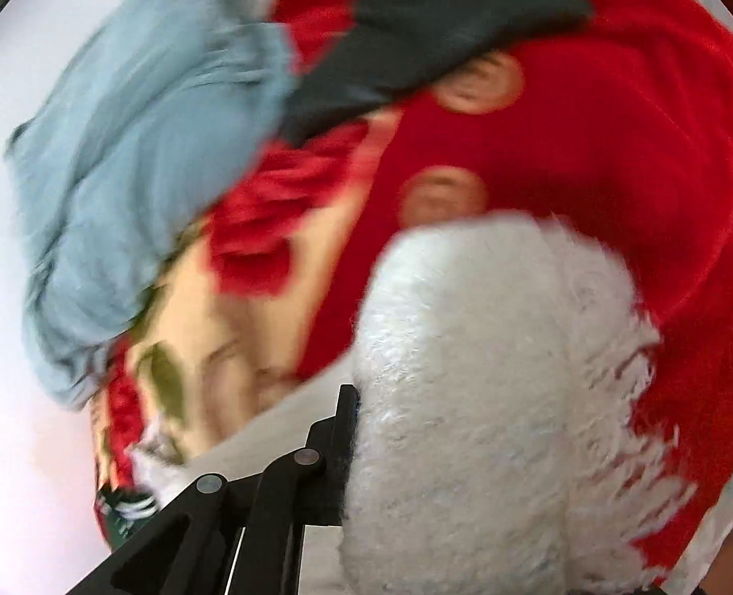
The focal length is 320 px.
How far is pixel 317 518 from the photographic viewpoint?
0.06 metres

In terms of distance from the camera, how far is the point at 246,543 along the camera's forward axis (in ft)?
0.15

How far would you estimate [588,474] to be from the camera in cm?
6.7

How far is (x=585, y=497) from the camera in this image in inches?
2.53

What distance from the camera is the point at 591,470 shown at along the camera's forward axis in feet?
0.22

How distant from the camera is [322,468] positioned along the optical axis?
0.07m

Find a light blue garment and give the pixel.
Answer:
[153,161]

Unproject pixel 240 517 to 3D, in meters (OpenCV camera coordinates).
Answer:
(-0.030, 0.052, 0.057)

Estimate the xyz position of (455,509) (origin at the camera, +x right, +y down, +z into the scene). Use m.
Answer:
(0.019, 0.045, 0.055)

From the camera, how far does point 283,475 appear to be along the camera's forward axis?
2.59 inches

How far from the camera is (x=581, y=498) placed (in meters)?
0.07
